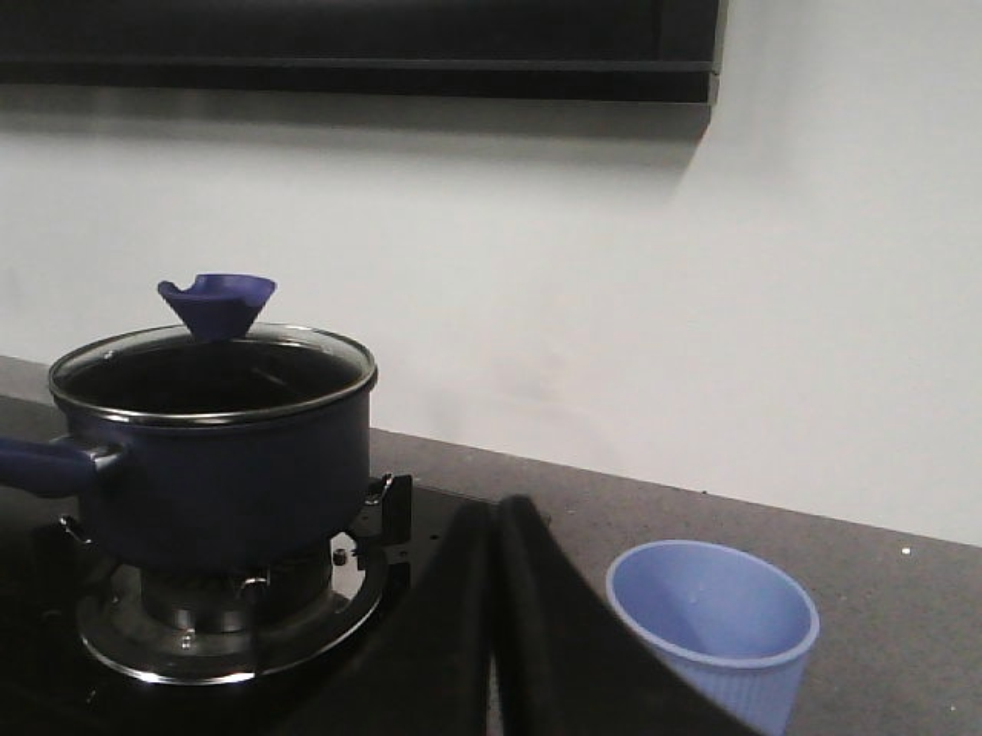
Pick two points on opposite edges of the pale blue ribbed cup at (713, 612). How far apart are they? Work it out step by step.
True span ≈ 8.4 cm
Edges: (625, 552), (801, 673)
Apparent span = √((801 - 625)² + (673 - 552)²) = 214 px
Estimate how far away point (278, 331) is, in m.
0.478
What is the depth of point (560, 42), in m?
0.532
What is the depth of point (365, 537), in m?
0.493
